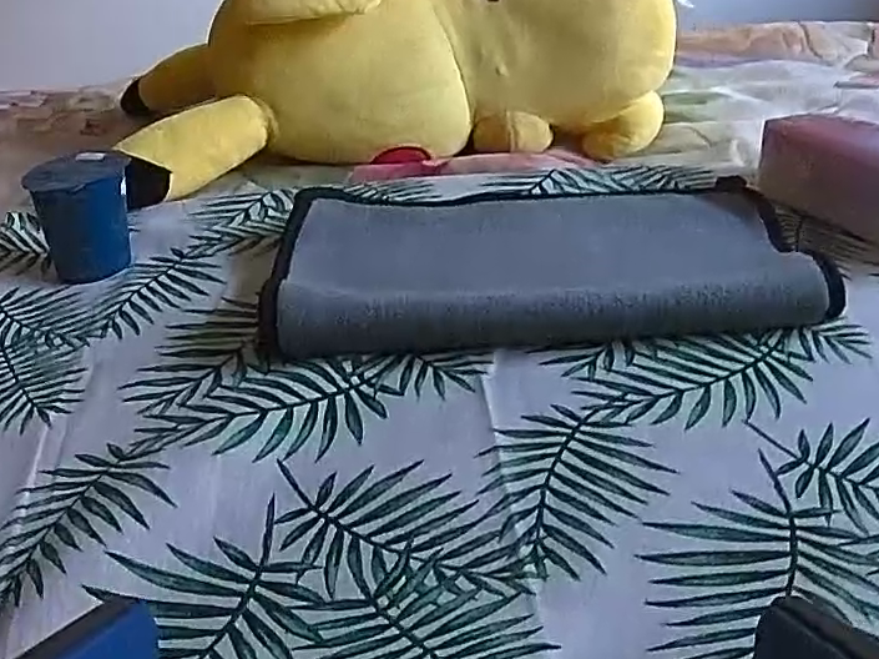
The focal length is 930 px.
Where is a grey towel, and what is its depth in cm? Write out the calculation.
Location: (545, 273)
Endpoints: (271, 276), (809, 251)
Apparent size = √((809 - 271)² + (276 - 251)²) = 539 px
True size ≈ 29.4 cm
Distance = focal length · true size / apparent size = 930 · 29.4 / 539 = 50.7 cm
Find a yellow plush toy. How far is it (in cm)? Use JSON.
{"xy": [454, 24], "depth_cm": 70.6}
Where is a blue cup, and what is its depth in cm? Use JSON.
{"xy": [79, 214], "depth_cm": 51.2}
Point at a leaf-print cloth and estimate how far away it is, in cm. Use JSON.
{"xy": [454, 524], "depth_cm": 34.8}
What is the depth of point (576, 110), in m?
0.743
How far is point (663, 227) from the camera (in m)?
0.550
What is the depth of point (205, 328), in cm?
48.4
